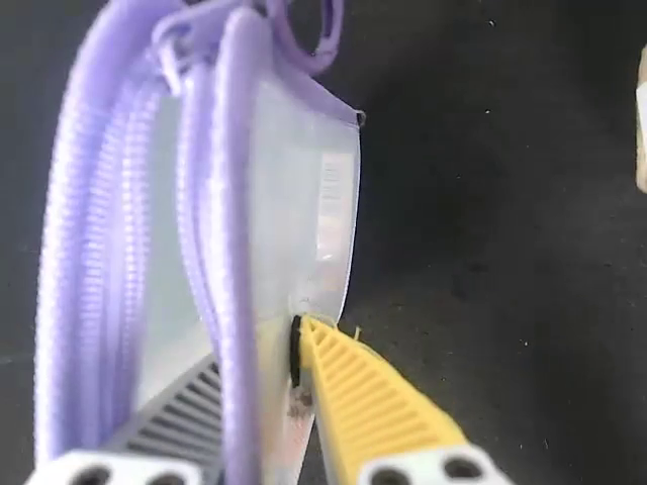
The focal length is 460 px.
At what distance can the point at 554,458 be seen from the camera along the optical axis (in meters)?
0.25

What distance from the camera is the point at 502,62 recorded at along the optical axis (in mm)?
235

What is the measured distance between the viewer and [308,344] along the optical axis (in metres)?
0.12

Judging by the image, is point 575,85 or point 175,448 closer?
point 175,448

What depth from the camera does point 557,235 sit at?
0.23 meters

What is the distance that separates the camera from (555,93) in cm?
22.8

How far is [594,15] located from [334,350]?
21.1 centimetres

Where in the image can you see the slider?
(173, 45)

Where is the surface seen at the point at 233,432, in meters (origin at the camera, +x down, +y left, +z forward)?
(0.039, 0.016, 0.091)

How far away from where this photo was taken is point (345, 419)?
3.63 inches

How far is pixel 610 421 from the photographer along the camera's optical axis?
23.6cm

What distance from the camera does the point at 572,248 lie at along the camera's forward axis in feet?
0.76

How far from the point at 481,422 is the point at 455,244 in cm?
10.2

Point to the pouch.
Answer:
[294, 202]

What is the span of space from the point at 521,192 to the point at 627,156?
4.9 centimetres

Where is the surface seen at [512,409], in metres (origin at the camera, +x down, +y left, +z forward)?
(0.094, -0.109, 0.253)

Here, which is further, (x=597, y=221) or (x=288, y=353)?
(x=597, y=221)

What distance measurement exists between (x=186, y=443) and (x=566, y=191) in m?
0.22

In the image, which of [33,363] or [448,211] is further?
[33,363]
